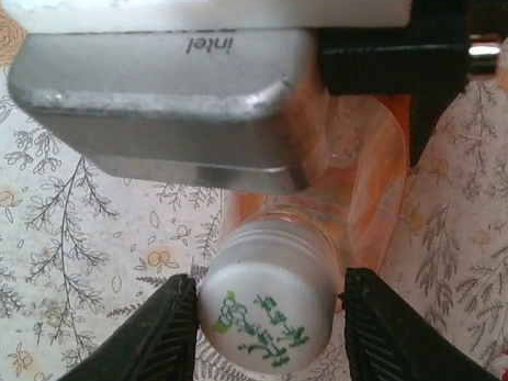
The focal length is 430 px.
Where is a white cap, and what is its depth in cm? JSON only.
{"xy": [270, 288], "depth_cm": 8.5}
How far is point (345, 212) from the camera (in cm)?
11.9
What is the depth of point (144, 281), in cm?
26.7
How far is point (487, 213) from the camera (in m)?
0.337
